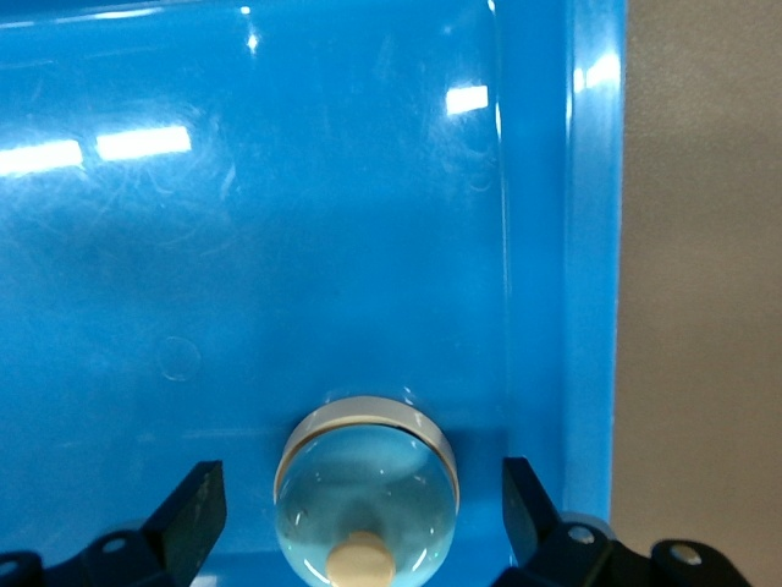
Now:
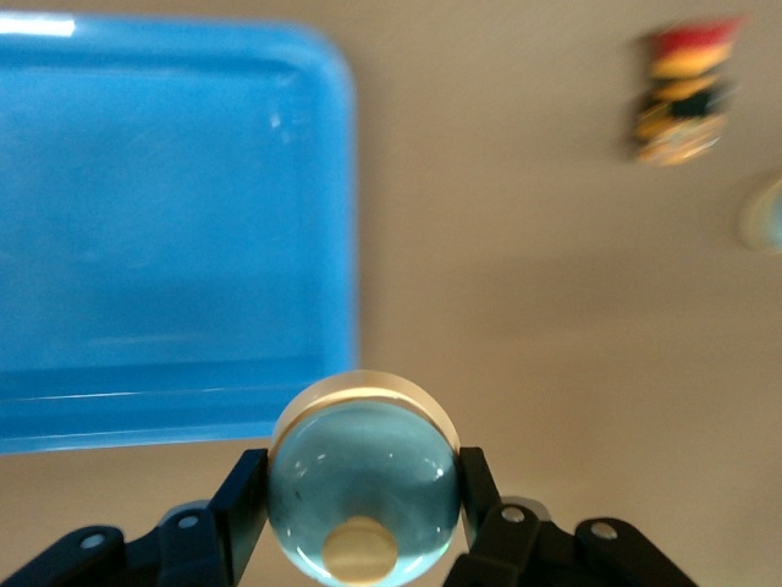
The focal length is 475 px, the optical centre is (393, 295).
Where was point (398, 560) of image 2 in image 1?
moved
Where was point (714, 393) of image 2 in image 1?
out of view
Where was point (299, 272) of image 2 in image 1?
[469, 382]
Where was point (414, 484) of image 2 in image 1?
moved
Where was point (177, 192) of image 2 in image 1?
[237, 241]
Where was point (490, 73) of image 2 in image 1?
out of view
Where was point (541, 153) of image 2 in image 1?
out of view
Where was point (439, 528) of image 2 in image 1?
moved
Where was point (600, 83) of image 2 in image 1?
out of view
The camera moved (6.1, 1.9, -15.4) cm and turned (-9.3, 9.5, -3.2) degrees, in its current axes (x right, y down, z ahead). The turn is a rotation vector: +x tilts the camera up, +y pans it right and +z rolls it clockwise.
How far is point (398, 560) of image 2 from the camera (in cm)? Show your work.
Same point in image 1: it moved, so can't triangulate
Depth by eye ≈ 12.4 cm
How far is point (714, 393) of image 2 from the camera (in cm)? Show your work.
Same point in image 1: out of view, so can't triangulate
Depth by eye ≈ 42.1 cm
